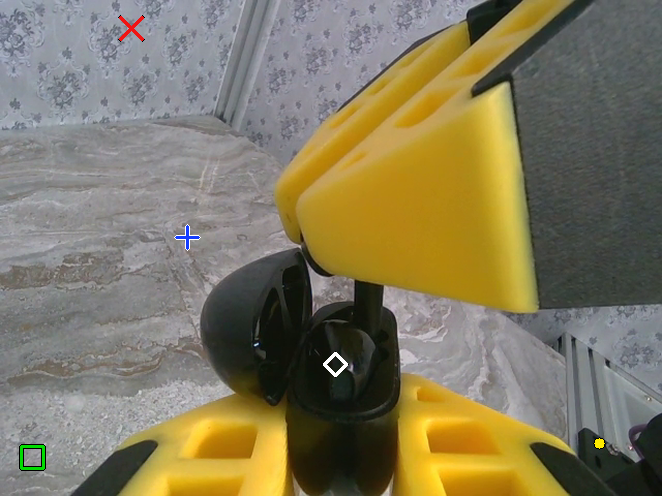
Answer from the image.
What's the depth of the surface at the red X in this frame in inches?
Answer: Somewhere near 21.2in.
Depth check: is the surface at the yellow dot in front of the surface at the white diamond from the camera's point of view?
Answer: no
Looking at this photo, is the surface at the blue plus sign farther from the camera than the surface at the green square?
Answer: yes
